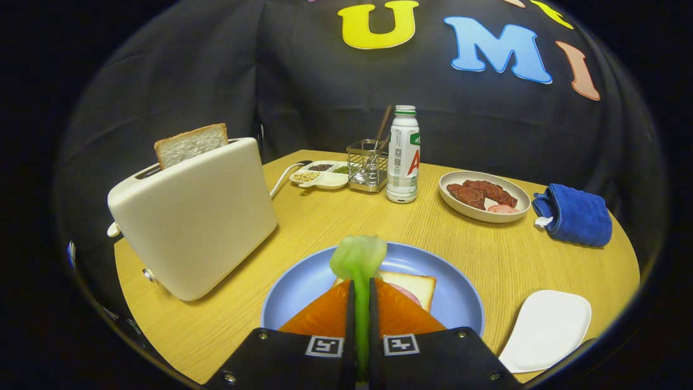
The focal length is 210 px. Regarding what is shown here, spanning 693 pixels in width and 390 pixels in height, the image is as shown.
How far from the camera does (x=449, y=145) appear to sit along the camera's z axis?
1.962ft

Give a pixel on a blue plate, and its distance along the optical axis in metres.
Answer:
(456, 287), 0.175 metres

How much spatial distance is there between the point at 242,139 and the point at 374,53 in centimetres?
61.1

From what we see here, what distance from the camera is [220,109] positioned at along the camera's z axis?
2.387ft

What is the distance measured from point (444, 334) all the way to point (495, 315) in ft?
0.570

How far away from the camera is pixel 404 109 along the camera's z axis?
0.326m

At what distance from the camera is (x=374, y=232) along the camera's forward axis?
12.66 inches

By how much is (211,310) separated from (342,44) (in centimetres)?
91.7

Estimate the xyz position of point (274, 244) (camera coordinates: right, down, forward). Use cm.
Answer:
(-11.6, 9.0, 31.3)

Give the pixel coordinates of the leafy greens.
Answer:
(359,262)

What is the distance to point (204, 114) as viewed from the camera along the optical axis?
67.1 centimetres

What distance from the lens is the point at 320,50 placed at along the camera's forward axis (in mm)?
621

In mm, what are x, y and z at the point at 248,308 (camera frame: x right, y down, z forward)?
(-124, 158, 201)

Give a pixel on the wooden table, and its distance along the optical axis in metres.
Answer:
[330,223], 0.354 metres

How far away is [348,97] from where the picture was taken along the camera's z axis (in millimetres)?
677

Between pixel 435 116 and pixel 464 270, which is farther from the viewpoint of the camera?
pixel 435 116

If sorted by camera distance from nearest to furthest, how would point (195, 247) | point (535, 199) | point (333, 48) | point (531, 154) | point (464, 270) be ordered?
point (195, 247) < point (464, 270) < point (535, 199) < point (531, 154) < point (333, 48)

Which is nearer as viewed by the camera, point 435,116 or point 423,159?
point 435,116

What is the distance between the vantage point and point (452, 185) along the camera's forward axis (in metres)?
0.409

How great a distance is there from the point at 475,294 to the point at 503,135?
599 mm
